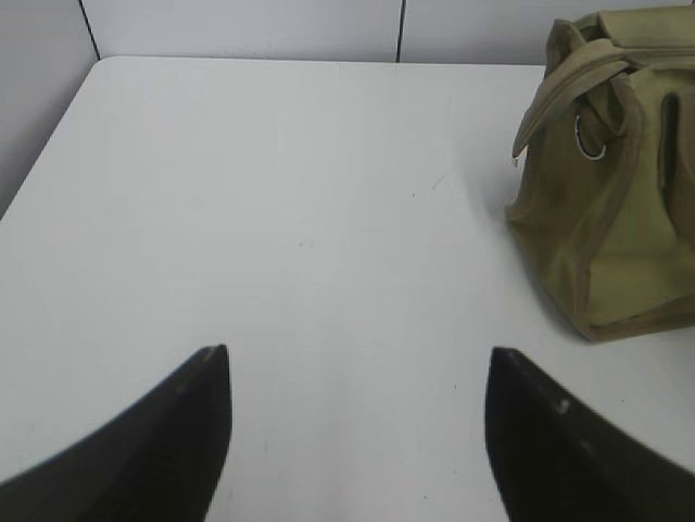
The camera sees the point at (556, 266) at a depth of 16.8 in.
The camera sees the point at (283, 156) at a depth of 21.9 in.
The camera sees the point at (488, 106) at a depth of 24.9 in.
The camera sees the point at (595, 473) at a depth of 2.8 in.
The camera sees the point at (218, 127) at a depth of 23.1 in.
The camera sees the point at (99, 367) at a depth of 15.2 in.
